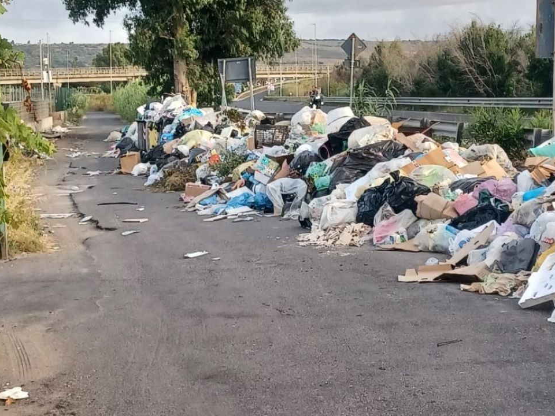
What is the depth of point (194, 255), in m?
9.852
